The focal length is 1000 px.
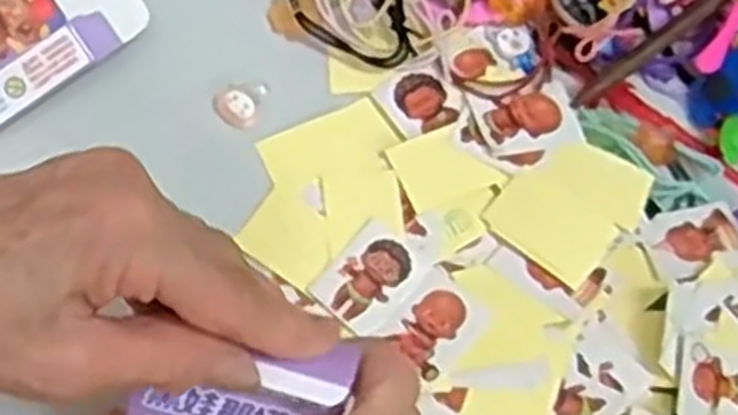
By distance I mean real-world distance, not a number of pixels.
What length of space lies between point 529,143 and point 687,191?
69 millimetres

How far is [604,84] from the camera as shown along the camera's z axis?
438 millimetres

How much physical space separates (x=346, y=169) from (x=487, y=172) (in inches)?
2.23

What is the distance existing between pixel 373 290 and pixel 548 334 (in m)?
0.067

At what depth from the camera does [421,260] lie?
0.401 meters

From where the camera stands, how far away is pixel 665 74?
0.460 meters

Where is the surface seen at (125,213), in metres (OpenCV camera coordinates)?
(-0.061, 0.002, 0.246)

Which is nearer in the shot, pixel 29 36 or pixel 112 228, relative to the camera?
pixel 112 228

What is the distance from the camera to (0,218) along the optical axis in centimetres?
23.6

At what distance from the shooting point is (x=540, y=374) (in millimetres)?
386

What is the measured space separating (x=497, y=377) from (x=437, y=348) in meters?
0.024

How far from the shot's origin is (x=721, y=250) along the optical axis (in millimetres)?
421

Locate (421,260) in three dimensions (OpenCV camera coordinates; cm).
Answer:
(2.0, 2.1, 40.1)

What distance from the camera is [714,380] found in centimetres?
39.7

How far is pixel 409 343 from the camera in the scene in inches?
15.24

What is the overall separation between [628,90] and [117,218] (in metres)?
0.267

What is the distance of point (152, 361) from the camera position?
0.264m

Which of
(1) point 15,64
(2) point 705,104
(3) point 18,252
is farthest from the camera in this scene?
(2) point 705,104

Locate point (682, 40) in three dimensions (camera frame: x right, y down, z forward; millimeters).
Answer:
(132, -71, 461)

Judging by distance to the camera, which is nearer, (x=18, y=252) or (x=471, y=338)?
(x=18, y=252)

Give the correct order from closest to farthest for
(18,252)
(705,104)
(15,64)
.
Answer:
(18,252), (15,64), (705,104)

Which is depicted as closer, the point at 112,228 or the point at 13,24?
the point at 112,228

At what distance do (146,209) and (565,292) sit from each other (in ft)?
0.653
